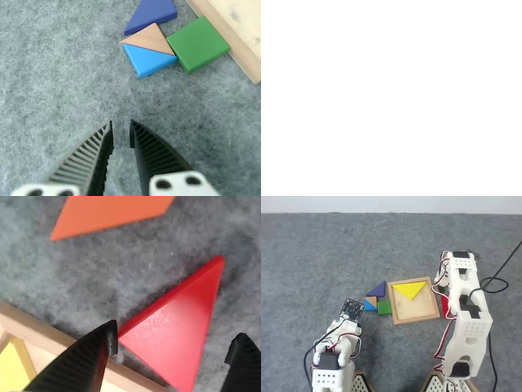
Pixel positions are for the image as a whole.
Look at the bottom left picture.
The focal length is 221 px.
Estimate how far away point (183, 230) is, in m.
0.103
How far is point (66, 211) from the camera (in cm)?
9.0
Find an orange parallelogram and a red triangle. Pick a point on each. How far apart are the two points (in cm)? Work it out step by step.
Orange parallelogram: pixel (120, 198), depth ~ 8.7 cm
Red triangle: pixel (179, 329), depth ~ 12.1 cm
Offset across the image ~ 6.5 cm
Depth offset = 12.1 - 8.7 = 3.4 cm
Distance = sqrt(offset across the image**2 + depth offset**2) = sqrt(6.5**2 + 3.4**2) = 7.3 cm
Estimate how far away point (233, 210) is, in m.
0.098
